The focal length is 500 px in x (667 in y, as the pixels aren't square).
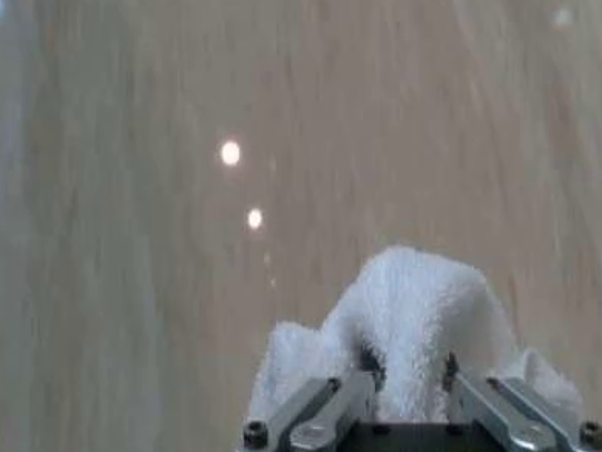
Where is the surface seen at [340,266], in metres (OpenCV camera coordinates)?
(0.024, 0.017, 0.291)

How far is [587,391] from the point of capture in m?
0.268

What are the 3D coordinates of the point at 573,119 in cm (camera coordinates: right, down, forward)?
(17.7, -5.2, 30.3)

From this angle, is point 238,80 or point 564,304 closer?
point 564,304

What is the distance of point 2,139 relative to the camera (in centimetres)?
31.4

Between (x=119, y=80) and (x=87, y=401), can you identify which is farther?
(x=119, y=80)

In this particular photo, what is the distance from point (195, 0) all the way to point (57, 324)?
6.42 inches

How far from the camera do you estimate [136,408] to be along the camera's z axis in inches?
11.06

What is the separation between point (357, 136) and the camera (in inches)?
12.08

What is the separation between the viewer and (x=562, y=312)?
0.279 m

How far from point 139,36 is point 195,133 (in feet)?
0.199

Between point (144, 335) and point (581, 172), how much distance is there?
0.268 metres

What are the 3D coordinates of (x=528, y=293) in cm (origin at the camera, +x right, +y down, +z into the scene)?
(13.4, 3.0, 28.2)

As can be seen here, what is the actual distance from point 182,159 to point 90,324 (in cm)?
8.3

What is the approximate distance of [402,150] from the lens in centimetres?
30.4

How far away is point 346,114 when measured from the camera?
0.310 metres

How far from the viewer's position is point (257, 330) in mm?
286

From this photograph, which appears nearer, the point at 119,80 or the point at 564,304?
the point at 564,304

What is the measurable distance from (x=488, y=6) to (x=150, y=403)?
27.4 cm

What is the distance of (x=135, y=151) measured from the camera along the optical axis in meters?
0.310

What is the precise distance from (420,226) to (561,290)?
0.089 meters
